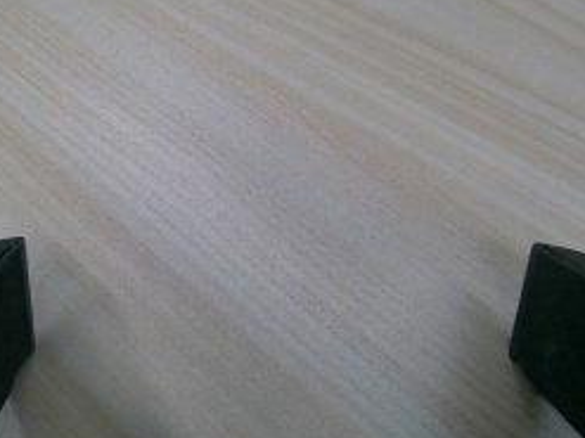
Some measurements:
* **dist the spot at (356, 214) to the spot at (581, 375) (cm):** 5.0
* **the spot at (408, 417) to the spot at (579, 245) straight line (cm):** 5.4
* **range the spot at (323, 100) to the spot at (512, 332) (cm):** 6.6
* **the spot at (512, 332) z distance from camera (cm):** 10.1
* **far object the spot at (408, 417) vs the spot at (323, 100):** spot at (323, 100)
